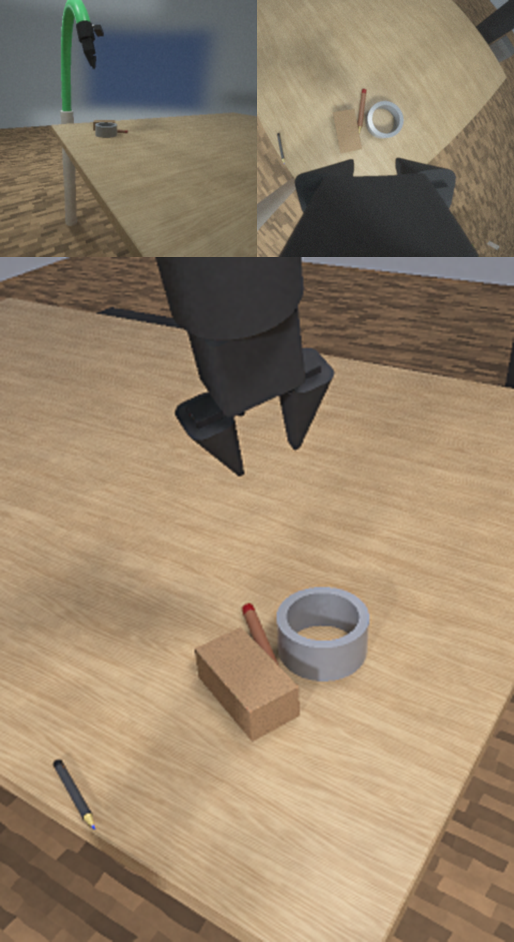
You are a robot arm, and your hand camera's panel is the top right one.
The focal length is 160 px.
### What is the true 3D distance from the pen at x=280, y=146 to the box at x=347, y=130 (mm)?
Around 192 millimetres.

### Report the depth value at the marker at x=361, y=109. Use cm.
It's about 43.5 centimetres away.

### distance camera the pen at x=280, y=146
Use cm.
Close to 36.8 centimetres.

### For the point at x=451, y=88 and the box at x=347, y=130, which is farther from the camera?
The point at x=451, y=88, I'd say.

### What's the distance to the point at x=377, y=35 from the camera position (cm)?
I'd estimate 48.9 centimetres.

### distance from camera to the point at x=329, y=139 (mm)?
417 millimetres, roughly.

